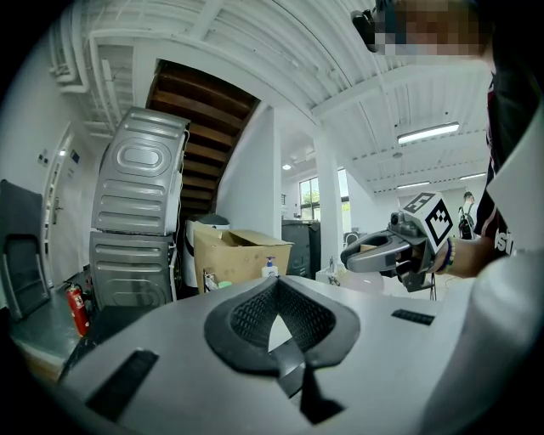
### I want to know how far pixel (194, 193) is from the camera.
About 207 centimeters

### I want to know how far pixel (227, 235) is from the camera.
About 116 centimeters

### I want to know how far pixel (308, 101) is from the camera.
About 142 centimeters

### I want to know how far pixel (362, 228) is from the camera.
About 545 centimeters

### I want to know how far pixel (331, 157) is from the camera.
About 170 centimeters

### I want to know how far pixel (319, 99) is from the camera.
About 137 centimeters

